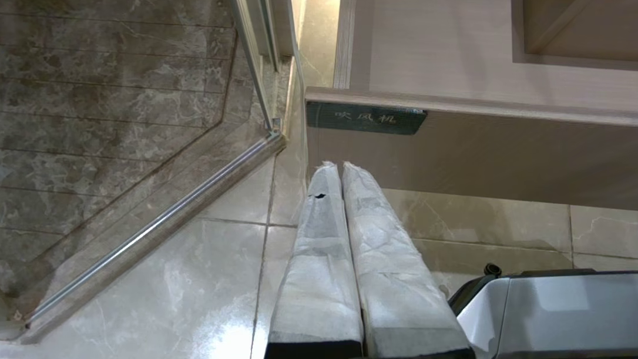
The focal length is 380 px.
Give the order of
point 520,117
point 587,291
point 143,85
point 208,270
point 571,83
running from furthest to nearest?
point 143,85 → point 208,270 → point 571,83 → point 587,291 → point 520,117

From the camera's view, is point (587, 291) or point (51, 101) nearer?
point (587, 291)

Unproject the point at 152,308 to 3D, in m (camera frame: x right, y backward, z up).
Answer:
(-0.303, -0.664, -0.234)

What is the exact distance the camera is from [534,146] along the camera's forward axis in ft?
1.150

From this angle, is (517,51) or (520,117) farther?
(517,51)

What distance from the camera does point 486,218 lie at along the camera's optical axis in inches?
28.97

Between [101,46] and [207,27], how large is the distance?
227 mm

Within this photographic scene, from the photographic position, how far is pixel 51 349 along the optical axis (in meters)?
0.636

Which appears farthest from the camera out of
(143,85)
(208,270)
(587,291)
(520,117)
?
(143,85)

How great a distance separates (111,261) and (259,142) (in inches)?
13.48

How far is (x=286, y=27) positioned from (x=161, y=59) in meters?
0.299

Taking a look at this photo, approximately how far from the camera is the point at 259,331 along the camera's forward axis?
0.663 metres

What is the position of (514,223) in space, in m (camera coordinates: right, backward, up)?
(0.374, -0.735, -0.086)

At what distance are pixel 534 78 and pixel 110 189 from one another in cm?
73.0

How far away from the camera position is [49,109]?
0.755 metres

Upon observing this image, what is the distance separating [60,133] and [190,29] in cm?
34.1

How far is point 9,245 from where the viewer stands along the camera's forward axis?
0.681 meters

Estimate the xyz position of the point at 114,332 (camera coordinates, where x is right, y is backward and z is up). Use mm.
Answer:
(-365, -648, -274)

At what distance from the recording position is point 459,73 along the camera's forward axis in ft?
1.753

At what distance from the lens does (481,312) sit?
464 mm

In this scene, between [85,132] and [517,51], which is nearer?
[517,51]

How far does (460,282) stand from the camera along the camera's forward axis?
2.293 feet

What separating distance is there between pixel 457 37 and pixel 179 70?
54.2 centimetres
